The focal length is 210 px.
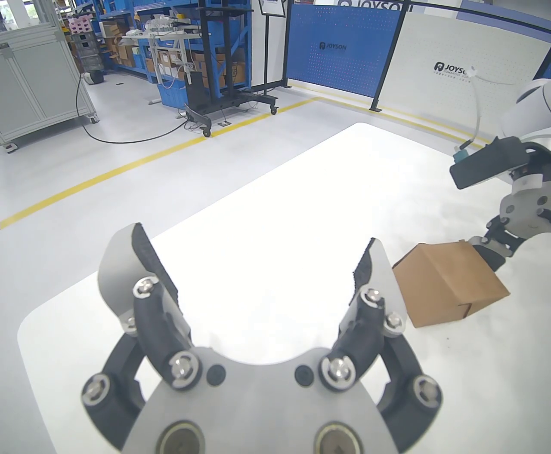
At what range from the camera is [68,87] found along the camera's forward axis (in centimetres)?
192.0

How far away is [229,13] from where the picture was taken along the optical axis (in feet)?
5.672

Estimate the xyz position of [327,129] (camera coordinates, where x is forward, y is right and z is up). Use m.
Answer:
(2.220, 0.700, 1.110)

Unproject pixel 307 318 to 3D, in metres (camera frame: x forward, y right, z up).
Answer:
(0.262, 0.056, -0.112)

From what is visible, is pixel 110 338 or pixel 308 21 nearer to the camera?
pixel 110 338

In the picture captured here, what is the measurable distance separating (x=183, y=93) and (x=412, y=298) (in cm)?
278.4

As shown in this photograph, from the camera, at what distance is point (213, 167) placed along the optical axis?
163.4 centimetres

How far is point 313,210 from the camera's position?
1.333 feet

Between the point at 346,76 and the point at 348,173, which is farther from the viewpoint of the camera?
the point at 346,76

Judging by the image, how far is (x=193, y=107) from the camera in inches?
80.95

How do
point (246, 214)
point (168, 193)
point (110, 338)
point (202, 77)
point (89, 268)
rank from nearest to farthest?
point (110, 338) → point (246, 214) → point (89, 268) → point (168, 193) → point (202, 77)

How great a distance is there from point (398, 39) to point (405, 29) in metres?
0.110

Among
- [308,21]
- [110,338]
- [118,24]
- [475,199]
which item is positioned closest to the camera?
[110,338]

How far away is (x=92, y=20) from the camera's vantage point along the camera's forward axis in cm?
296.8

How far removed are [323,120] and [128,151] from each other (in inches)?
82.81

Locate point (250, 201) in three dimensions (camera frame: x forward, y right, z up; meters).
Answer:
(0.412, -0.025, 0.058)

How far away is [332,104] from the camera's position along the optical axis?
2.834 meters

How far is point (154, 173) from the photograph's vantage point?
1.563m

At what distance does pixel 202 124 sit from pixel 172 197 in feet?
3.928

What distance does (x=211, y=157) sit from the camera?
1.733 meters

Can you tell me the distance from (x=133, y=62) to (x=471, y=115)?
16.714ft

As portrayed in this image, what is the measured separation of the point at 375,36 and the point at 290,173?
3.076 metres

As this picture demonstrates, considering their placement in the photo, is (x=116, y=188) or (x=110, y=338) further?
(x=116, y=188)
